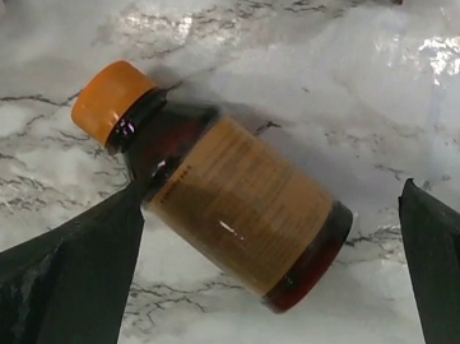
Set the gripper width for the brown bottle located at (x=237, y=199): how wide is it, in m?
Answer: Something like 0.040 metres.
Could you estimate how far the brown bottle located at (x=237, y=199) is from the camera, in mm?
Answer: Looks like 157 millimetres.
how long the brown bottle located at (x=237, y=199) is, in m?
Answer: It's 0.099 metres long.
